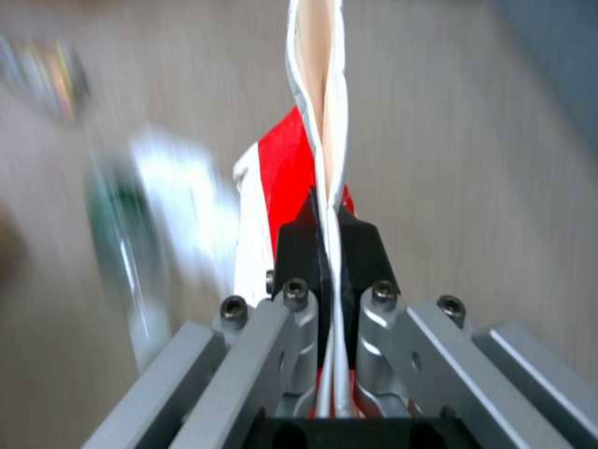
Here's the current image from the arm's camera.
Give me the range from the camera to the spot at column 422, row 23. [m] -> 0.506 m.
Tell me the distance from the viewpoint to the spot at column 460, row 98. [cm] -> 40.5 cm.
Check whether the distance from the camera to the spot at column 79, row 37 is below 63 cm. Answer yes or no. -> Yes.
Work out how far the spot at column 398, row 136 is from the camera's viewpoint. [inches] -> 14.5 in.
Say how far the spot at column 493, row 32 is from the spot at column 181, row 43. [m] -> 0.499 m.
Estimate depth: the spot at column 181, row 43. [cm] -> 43.6 cm.
